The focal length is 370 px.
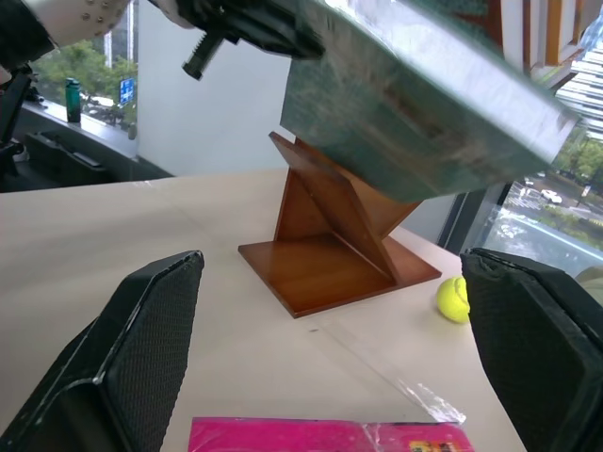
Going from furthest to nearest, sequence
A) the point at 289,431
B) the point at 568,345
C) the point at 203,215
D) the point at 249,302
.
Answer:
the point at 203,215
the point at 249,302
the point at 289,431
the point at 568,345

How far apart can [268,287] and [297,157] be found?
16.6cm

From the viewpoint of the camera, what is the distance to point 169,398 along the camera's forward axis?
76 millimetres

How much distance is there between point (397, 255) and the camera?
24.93 inches

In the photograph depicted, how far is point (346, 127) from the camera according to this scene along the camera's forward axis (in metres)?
0.348

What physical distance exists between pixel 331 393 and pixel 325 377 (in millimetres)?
21

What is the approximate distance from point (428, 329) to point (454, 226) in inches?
19.24

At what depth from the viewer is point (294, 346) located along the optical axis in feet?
1.269

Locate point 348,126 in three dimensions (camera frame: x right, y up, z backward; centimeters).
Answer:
(4.8, 9.2, -34.3)

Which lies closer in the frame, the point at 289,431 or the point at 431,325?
the point at 289,431

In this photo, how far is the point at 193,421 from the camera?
271mm

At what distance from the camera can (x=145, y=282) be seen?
0.076 metres

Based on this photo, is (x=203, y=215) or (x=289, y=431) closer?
(x=289, y=431)

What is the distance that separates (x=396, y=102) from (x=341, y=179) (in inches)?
6.10

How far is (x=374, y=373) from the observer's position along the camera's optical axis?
1.233 ft

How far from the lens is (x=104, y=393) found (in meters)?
0.058

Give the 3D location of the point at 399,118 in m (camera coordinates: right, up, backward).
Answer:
(0.076, 0.079, -0.270)

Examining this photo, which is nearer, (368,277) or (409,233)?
(368,277)

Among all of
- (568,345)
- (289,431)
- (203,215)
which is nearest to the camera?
(568,345)

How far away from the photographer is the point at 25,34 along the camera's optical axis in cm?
26.5

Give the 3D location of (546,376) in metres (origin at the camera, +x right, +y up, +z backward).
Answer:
(0.046, -0.028, -0.067)

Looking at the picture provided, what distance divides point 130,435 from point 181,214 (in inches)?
22.02

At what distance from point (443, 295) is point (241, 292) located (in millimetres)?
268
